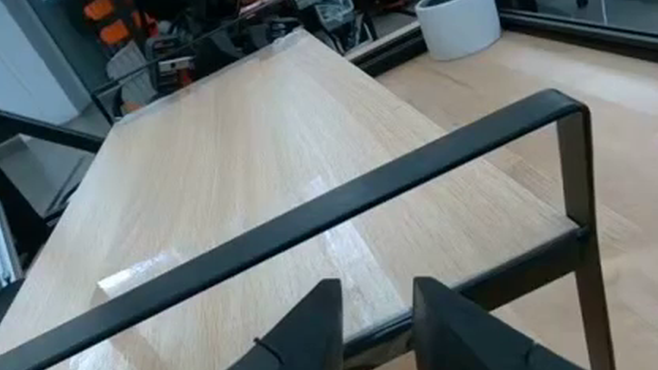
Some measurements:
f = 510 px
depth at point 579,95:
45.0 centimeters.
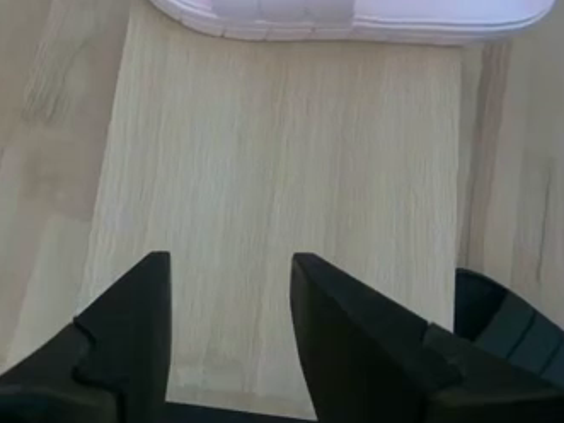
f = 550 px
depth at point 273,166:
29.7 centimeters.
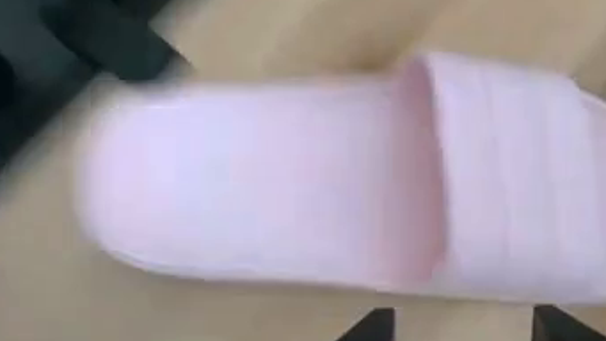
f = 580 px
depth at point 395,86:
24.7 centimeters.
